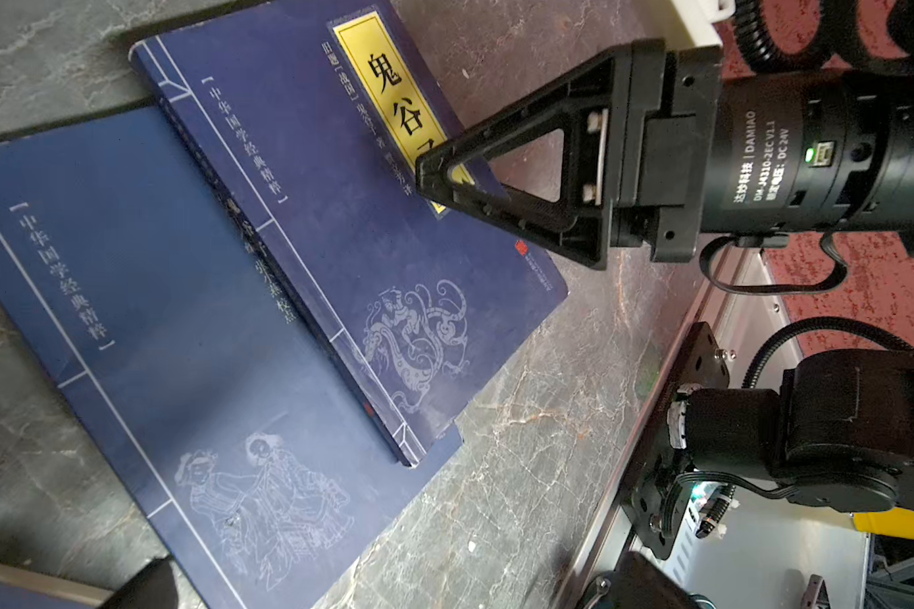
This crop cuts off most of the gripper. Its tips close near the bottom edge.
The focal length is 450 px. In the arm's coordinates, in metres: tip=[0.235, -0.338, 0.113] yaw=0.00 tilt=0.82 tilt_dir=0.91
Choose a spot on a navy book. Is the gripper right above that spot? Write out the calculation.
Navy book: at (240, 442)
Where the gripper would land: (256, 502)
Error right in the picture ≈ -0.007 m
Error up in the picture ≈ 0.021 m
Picture right, in the arm's axes = (cos(yaw), sin(yaw)) = (cos(0.00), sin(0.00)) = (1.000, 0.000)
Picture up, in the arm's axes = (-sin(yaw), cos(yaw)) = (0.000, 1.000)
Move = error right × picture right + error up × picture up = -0.007 × (1.000, 0.000) + 0.021 × (0.000, 1.000) = (-0.007, 0.021) m
New position = tip + move = (0.235, -0.338) + (-0.007, 0.021) = (0.228, -0.317) m
Length of the move = √((-0.007)² + 0.021²) = 0.022 m
Lined up (within 0.02 m)? 0.022 ≥ 0.02, so no
